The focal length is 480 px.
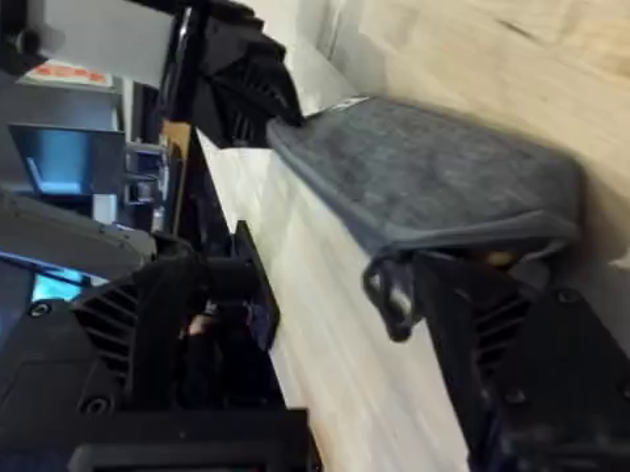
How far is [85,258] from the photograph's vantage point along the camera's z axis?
1.707 feet

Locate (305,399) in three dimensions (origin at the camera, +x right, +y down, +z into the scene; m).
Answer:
(-0.011, 0.173, 0.509)

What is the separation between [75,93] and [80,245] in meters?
3.04

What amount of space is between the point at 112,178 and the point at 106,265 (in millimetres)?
1619

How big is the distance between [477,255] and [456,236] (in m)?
0.02

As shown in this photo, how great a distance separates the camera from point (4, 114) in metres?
2.84

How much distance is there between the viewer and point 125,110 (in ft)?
9.24

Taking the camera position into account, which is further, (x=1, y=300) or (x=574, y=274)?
(x=1, y=300)

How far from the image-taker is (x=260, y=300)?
0.61 metres

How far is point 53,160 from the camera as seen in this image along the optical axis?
1818 millimetres

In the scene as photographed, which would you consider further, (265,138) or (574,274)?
(265,138)

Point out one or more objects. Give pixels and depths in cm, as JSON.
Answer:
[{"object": "bag", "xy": [427, 177], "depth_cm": 22.1}]

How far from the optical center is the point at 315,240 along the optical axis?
0.48 meters

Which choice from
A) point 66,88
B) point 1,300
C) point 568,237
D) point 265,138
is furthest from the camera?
point 66,88

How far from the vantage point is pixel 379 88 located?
0.37 m

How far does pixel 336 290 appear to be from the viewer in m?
0.44

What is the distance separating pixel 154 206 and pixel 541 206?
215.5 centimetres

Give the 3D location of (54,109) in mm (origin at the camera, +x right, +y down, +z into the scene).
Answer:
(-1656, -806, 2991)
